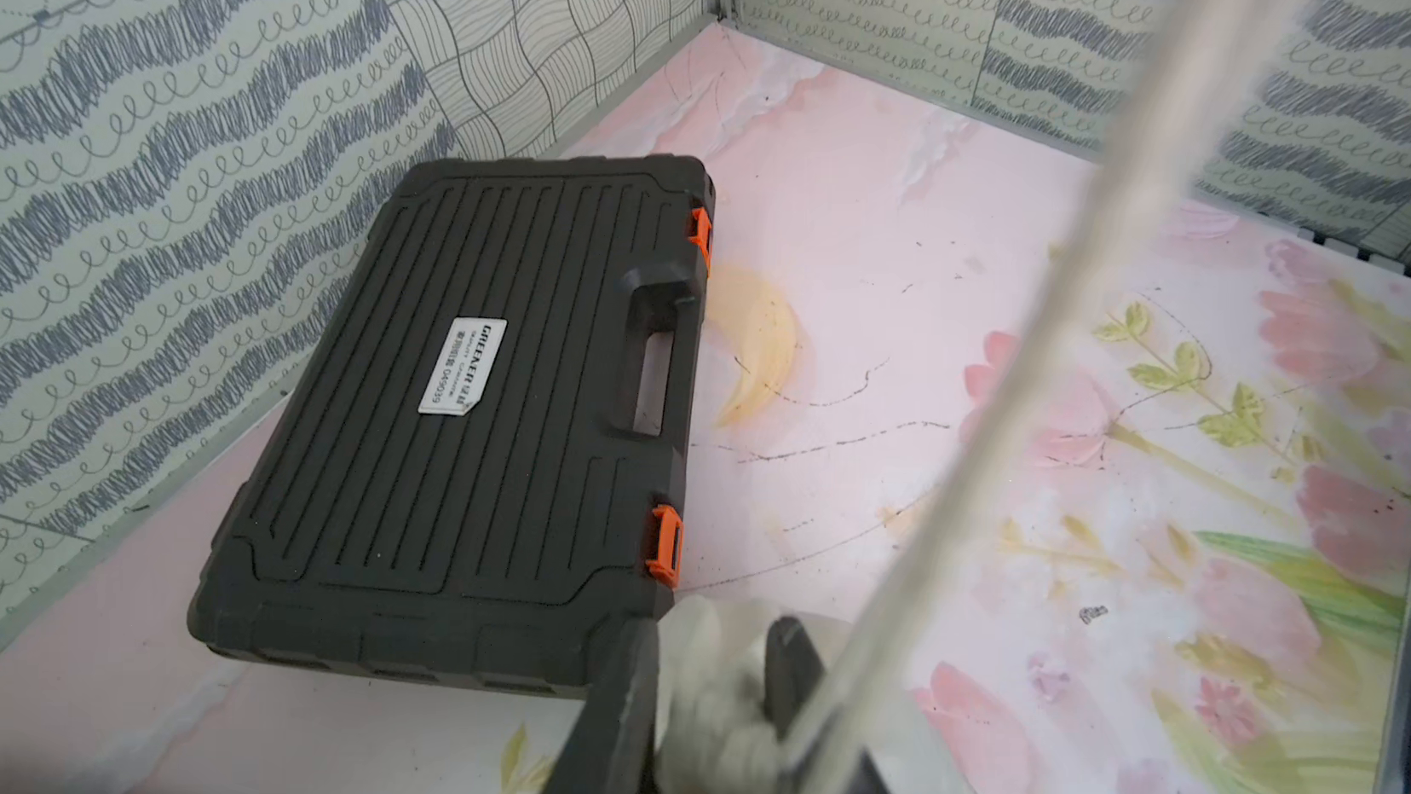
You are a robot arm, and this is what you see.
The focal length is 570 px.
1. Could you estimate how far the black ribbed tool case is from the camera?
33.1 cm
2. Can you estimate how wide the black ribbed tool case actually is?
26.9 cm
